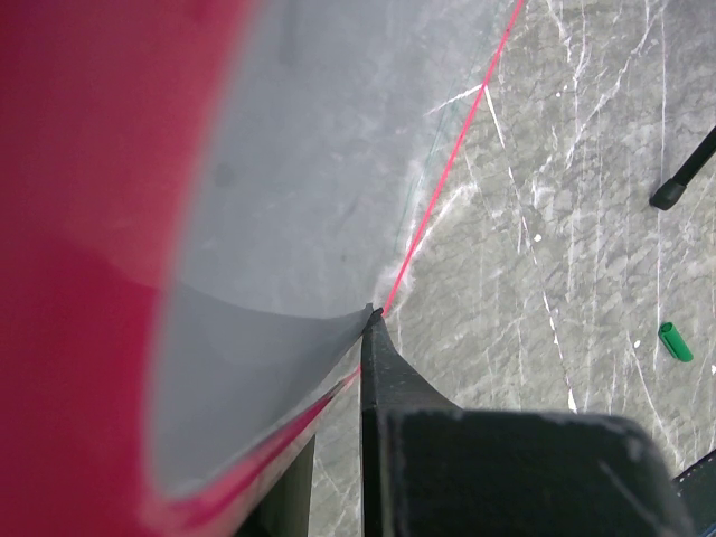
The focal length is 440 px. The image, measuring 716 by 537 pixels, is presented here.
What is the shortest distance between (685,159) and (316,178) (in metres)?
0.363

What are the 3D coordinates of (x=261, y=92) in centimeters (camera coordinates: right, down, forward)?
(-5.8, -10.9, 26.6)

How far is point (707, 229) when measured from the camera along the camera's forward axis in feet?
1.371

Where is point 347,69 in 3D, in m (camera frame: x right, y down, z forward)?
(-0.006, -0.133, 0.288)

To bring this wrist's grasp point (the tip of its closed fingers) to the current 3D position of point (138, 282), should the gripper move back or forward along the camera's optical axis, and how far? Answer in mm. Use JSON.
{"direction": "forward", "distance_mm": 75}

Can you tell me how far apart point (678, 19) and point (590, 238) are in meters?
0.238

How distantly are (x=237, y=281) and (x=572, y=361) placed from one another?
27.6 centimetres

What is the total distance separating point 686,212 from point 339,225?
34.6 centimetres

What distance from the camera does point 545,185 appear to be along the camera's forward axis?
1.154 feet

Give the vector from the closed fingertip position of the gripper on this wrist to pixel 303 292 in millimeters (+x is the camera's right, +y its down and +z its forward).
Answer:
(-27, -4, 124)

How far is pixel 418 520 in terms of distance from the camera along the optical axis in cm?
3.3

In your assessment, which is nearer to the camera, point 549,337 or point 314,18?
point 314,18

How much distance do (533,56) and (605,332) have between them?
238 millimetres

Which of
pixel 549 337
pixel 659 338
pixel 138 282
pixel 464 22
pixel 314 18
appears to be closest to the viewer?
pixel 138 282

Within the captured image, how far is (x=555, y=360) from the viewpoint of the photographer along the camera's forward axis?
35.3 centimetres

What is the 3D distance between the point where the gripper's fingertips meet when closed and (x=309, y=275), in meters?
0.129

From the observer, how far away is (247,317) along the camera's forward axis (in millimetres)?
259

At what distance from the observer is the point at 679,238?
40.4cm

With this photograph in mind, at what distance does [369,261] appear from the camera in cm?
29.5

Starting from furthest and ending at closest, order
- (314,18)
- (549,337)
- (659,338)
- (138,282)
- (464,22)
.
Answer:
(659,338) → (549,337) → (464,22) → (314,18) → (138,282)

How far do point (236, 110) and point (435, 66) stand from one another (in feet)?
0.490

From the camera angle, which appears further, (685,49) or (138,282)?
(685,49)

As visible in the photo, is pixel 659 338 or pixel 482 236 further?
pixel 659 338

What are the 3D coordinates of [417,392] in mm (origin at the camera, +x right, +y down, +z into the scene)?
(12, 23, 84)

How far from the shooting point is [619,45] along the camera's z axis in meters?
0.382

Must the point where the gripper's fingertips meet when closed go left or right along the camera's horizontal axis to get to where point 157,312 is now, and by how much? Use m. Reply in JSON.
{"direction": "left", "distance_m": 0.101}

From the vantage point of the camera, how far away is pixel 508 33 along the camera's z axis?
1.122ft
